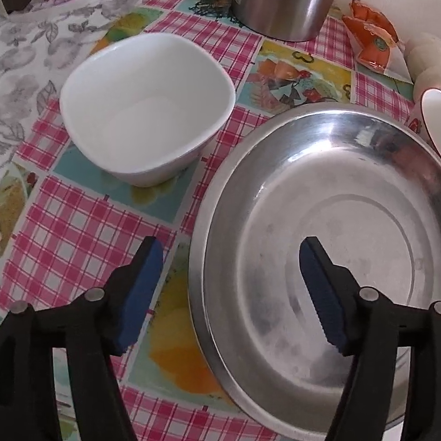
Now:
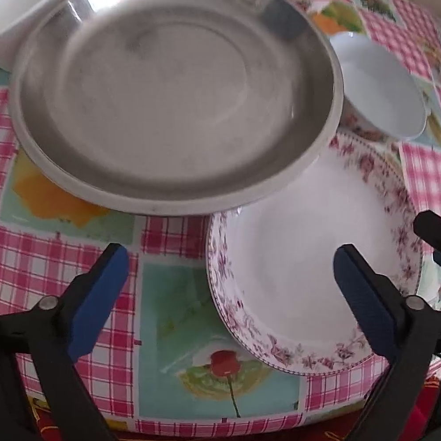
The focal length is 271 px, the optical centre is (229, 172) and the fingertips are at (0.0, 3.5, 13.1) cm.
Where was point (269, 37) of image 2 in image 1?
[432, 229]
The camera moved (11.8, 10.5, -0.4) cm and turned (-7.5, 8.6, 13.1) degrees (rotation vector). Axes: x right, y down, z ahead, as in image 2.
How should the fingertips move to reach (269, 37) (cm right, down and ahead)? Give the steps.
In image 1: (432, 229)
Lens distortion: too large to triangulate
Depth ≈ 21.5 cm
Right of the camera ≈ 3.5 cm
Down from the camera ≈ -11.8 cm
Offset = (right, down, depth) − fingertips = (3.5, -11.8, 21.5) − (0.0, 3.5, 13.1) = (3.5, -15.3, 8.4) cm
Between the fingers? no
